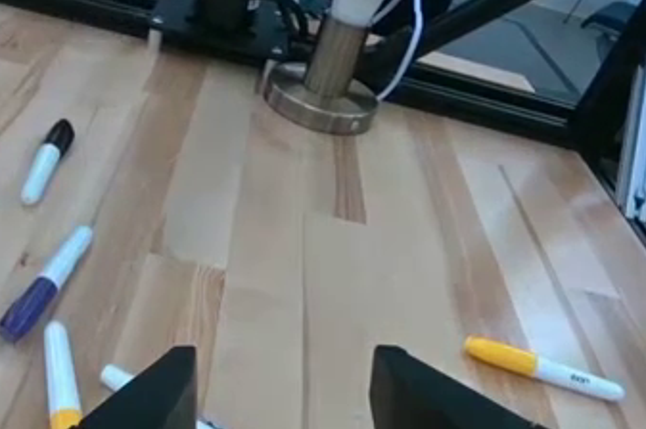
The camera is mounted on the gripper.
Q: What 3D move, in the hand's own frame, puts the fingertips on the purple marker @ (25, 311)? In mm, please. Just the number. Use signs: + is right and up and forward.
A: [-102, -56, 155]
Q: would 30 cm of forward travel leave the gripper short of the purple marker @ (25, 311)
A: No.
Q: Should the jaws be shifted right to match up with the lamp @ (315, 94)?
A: Yes.
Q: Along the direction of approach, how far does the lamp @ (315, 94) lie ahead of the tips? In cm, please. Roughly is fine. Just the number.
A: 43
